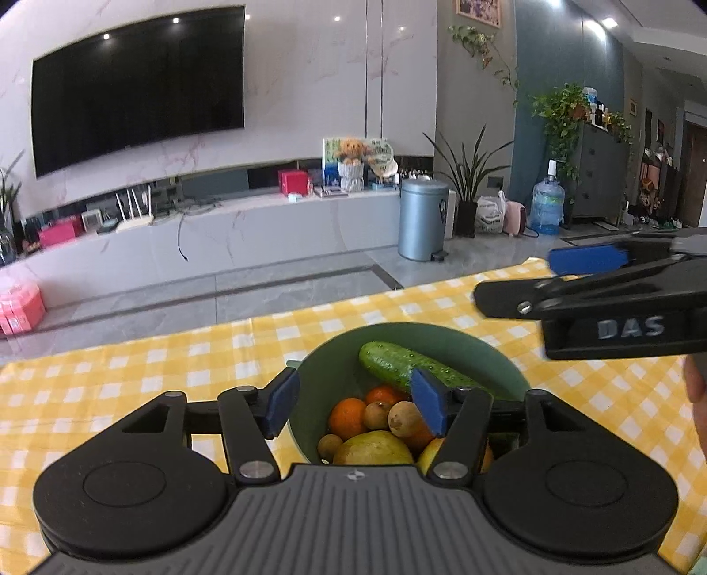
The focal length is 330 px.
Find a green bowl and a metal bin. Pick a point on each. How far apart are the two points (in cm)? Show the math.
Green bowl: at (336, 354), depth ~ 30.0 cm
Metal bin: at (422, 221), depth ~ 160.9 cm
Offset in the image plane ~ 55.5 cm
Depth offset = 160.9 - 30.0 = 130.9 cm
Distance = sqrt(offset in the image plane**2 + depth offset**2) = sqrt(55.5**2 + 130.9**2) = 142.2 cm
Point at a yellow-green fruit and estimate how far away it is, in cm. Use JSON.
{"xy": [371, 449], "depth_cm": 21.8}
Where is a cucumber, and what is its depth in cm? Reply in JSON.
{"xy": [393, 365], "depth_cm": 27.8}
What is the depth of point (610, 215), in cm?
264.6
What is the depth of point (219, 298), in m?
1.357
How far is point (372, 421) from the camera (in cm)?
24.9
